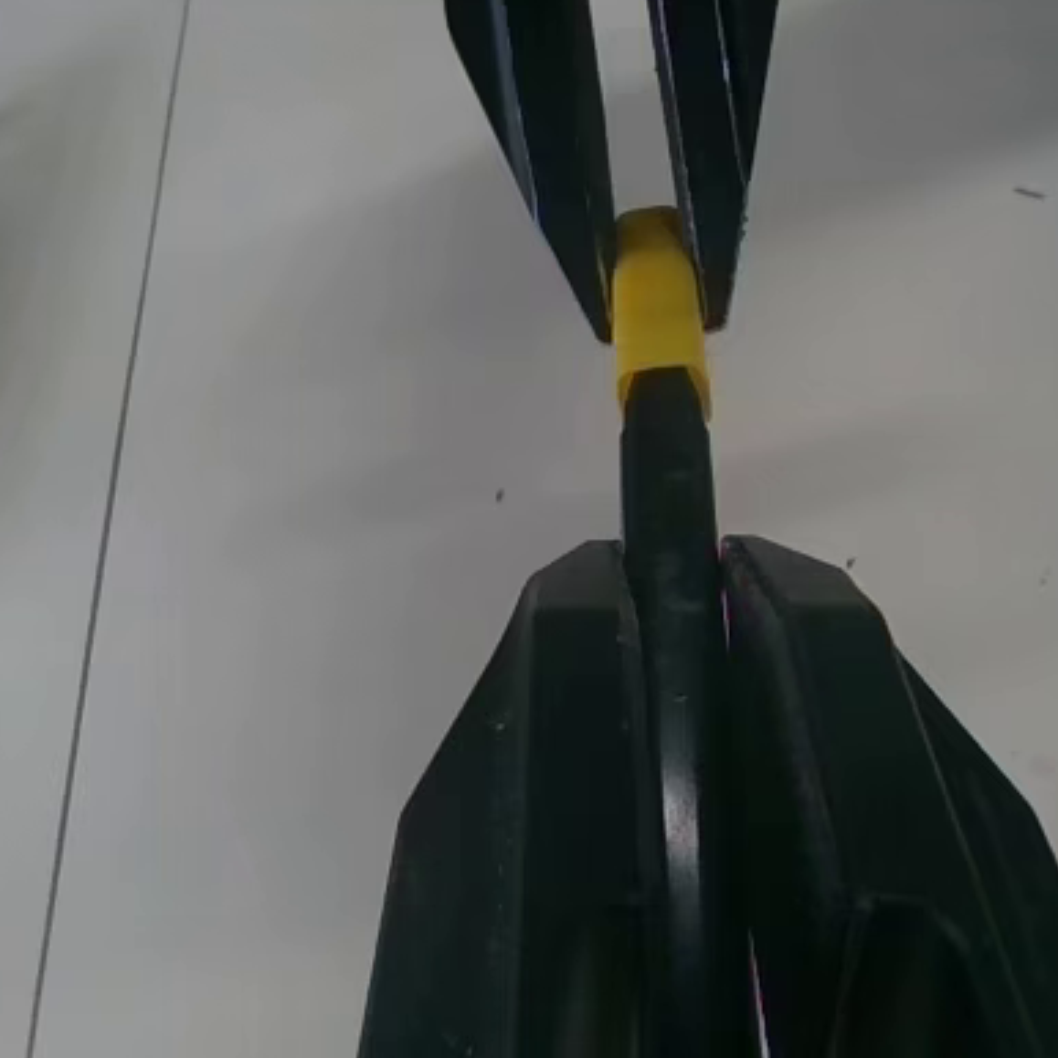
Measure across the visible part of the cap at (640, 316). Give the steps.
Actual size ≈ 1.0 cm
Opposite edges: (609, 320), (699, 311)
Size in pixels = sqrt((699 - 609)^2 + (320 - 311)^2) = 90 px
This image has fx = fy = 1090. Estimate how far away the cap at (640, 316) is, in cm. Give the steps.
Distance from the camera = focal length * actual size / size in pixels = 1090 * 1.0 / 90 = 12.1 cm
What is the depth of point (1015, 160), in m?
0.206
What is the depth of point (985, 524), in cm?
17.6
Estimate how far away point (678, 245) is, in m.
0.128
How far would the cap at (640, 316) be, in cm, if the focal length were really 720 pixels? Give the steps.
Distance from the camera = focal length * actual size / size in pixels = 720 * 1.0 / 90 = 8.0 cm
